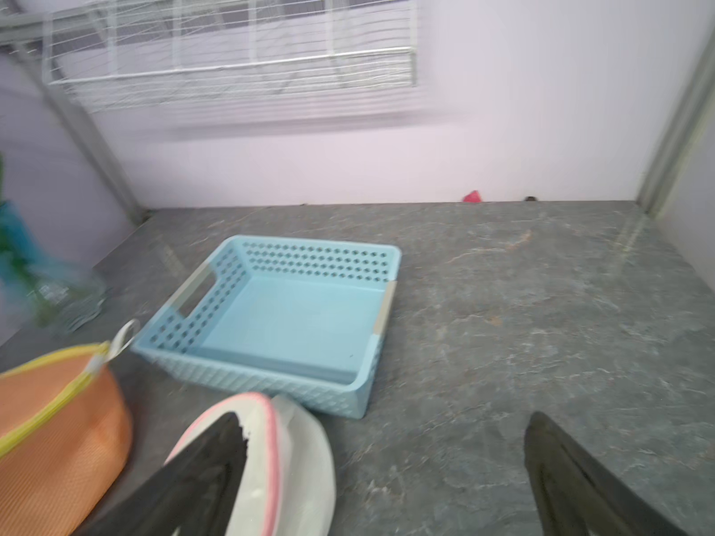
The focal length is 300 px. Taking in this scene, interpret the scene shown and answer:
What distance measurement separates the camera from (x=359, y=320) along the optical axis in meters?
0.461

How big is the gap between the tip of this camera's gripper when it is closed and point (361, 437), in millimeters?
282

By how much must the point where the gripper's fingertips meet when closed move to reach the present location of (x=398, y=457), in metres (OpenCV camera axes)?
(0.038, 0.141, 0.230)

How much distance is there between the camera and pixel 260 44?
0.529 m

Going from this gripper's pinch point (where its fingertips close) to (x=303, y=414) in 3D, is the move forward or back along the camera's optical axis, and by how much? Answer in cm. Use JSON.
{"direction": "forward", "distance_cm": 23.1}

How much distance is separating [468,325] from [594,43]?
0.451 meters

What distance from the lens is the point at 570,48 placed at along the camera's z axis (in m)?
0.440

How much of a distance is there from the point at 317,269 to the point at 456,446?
0.305m

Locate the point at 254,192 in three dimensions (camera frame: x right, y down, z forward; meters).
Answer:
(-0.243, -0.170, 0.737)

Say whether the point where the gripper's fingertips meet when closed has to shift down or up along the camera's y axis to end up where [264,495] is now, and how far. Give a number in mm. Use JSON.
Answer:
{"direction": "down", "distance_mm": 116}

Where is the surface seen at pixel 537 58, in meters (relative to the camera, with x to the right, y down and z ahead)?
(0.293, -0.316, 0.457)

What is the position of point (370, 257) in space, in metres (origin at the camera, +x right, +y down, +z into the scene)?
(0.022, -0.015, 0.446)

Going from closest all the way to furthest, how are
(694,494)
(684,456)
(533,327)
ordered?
(694,494) → (684,456) → (533,327)

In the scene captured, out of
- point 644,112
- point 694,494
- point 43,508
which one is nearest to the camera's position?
point 694,494

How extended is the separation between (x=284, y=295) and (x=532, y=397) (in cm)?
38.9

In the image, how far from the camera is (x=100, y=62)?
0.628m

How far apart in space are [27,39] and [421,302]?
866mm

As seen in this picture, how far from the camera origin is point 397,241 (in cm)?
58.9

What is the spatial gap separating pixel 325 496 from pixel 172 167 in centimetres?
75.5

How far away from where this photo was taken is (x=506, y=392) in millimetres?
352

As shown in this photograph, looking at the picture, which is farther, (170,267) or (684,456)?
(170,267)

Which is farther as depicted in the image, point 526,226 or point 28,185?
point 28,185

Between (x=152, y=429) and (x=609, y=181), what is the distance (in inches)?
32.51

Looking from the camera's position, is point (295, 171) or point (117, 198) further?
point (117, 198)

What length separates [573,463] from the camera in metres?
0.072

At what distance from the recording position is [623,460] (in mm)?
285

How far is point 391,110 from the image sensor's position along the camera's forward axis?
55.7cm
